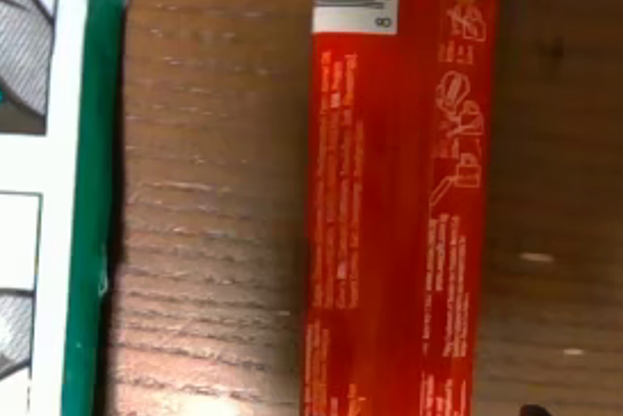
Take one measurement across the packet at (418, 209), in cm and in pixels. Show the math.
Real size ≈ 2.7 cm
Opposite edges: (308, 208), (480, 210)
Apparent size = √((480 - 308)² + (210 - 208)²) = 172 px
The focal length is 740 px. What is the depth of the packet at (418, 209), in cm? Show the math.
Distance from the camera = focal length × real size / apparent size = 740 × 2.7 / 172 = 11.6 cm
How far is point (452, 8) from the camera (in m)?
0.12
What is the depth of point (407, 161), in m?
0.12
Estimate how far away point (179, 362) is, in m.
0.13
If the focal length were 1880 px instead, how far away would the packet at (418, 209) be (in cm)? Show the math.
Distance from the camera = focal length × real size / apparent size = 1880 × 2.7 / 172 = 29.5 cm
